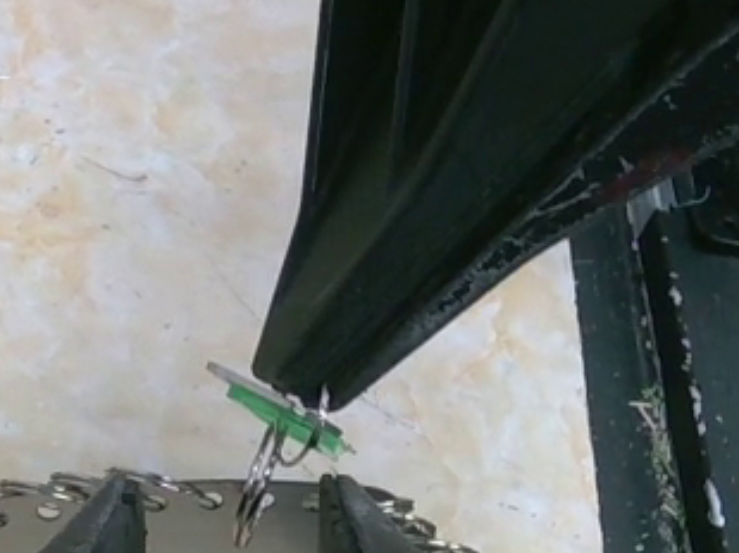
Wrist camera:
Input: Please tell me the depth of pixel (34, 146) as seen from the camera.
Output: Pixel (34, 146) sits about 36.5 cm away.
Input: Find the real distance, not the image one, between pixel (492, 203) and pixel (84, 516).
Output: roughly 6.8 cm
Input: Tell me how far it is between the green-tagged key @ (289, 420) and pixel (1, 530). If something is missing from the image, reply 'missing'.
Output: Close to 6.3 cm.
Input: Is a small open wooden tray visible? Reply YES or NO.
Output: NO
